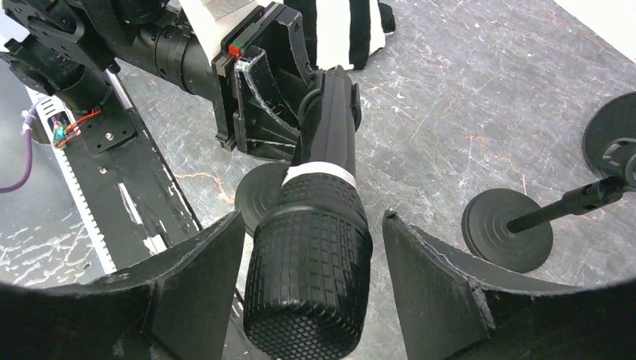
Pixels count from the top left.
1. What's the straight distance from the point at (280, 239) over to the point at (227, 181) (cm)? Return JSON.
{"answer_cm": 36.3}
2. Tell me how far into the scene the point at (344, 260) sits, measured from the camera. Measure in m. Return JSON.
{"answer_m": 0.110}
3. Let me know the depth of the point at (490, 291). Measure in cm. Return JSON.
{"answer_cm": 6.1}
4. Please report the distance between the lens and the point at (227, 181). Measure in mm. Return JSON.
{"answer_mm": 458}
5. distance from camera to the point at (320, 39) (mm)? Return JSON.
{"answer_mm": 506}
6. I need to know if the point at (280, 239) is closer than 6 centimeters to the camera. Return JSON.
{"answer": false}
